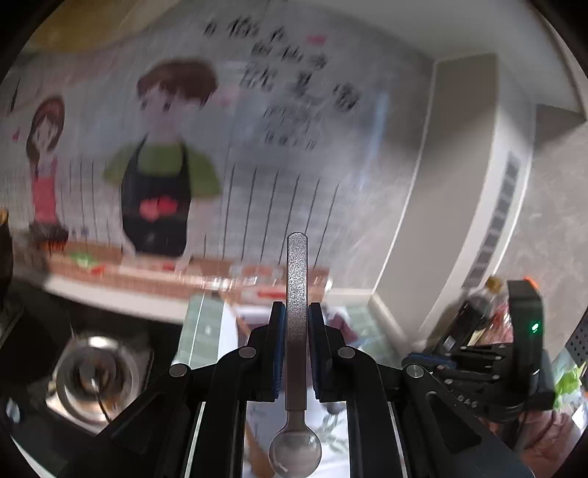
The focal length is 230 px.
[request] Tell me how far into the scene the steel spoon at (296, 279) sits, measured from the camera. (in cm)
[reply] 11 cm
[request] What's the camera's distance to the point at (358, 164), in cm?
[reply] 42 cm
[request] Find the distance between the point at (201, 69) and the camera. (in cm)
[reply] 28 cm
